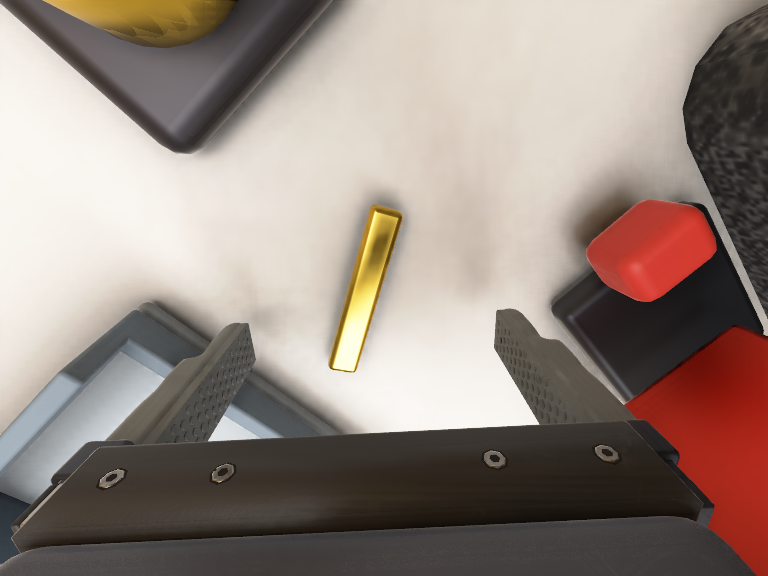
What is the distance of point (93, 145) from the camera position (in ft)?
0.475

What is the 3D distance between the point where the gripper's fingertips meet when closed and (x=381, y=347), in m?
0.038

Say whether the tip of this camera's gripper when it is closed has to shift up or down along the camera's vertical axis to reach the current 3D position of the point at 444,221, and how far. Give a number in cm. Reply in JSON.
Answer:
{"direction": "up", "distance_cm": 5.5}

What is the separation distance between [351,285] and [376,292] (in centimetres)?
1.3

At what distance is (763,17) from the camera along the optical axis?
0.147 m

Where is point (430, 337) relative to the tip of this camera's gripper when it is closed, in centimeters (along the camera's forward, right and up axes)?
(3.9, 3.1, -0.6)

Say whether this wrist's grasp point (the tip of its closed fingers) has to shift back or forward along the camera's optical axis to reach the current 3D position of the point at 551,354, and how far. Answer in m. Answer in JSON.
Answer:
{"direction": "back", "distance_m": 0.042}

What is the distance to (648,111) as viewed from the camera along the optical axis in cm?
17.1

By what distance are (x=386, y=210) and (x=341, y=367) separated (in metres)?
0.085

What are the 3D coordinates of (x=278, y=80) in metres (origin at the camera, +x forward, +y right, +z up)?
(0.145, -0.043, 0.085)

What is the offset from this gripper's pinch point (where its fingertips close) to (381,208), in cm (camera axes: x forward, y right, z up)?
(-0.1, 0.4, 5.8)

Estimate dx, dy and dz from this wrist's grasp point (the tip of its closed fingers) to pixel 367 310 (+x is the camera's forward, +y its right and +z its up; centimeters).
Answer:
(1.6, -0.3, 1.0)

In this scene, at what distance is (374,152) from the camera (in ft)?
0.527

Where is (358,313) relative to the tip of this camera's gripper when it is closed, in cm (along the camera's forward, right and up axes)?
(1.6, -0.8, 0.9)

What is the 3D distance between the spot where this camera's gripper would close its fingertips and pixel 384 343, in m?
0.037

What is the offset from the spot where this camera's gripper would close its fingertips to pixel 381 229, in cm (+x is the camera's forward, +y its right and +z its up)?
(0.2, 0.4, 4.9)

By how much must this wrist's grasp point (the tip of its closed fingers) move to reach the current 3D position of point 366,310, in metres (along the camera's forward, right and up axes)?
(0.016, -0.004, 0.010)

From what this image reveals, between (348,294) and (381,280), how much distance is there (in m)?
0.018

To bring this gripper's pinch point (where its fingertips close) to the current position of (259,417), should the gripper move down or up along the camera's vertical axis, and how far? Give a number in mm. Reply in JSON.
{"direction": "down", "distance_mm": 40}

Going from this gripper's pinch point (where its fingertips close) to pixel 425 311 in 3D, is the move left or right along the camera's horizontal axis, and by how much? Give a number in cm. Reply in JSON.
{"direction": "right", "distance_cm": 2.8}
